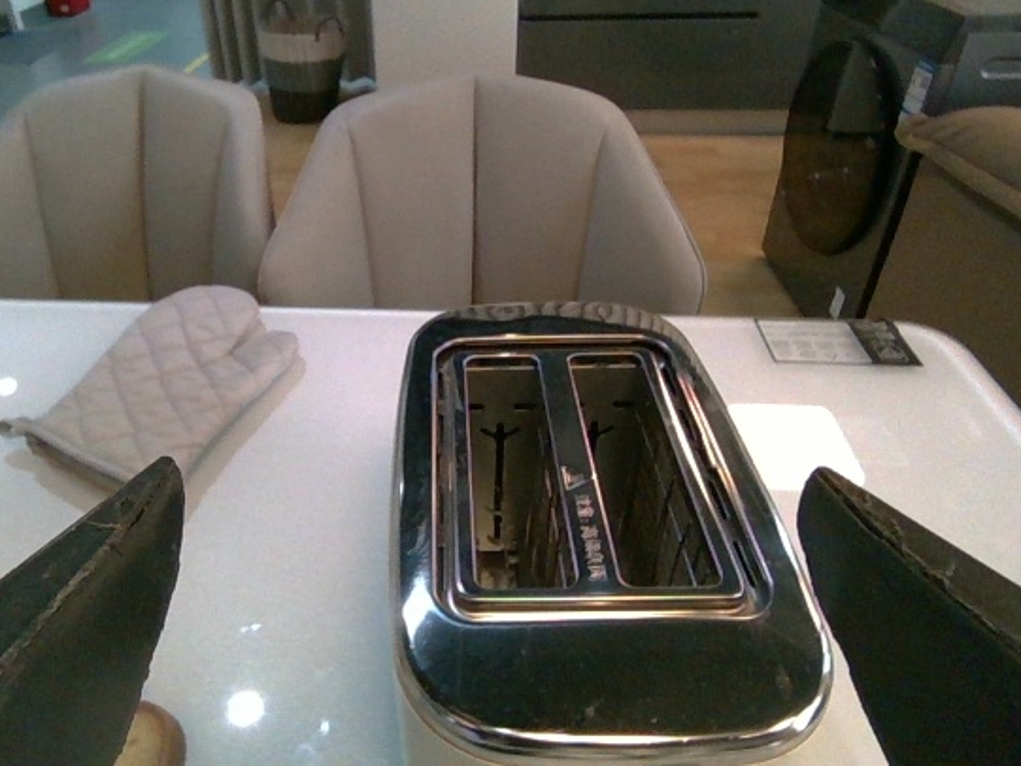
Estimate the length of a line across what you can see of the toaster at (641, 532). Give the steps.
True size ≈ 15.1 cm
Endpoints: (393, 532), (784, 532)
Size in the image = 784 - 393 = 391 px
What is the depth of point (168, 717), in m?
0.376
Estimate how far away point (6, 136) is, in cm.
94.9
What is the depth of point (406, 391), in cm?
37.3
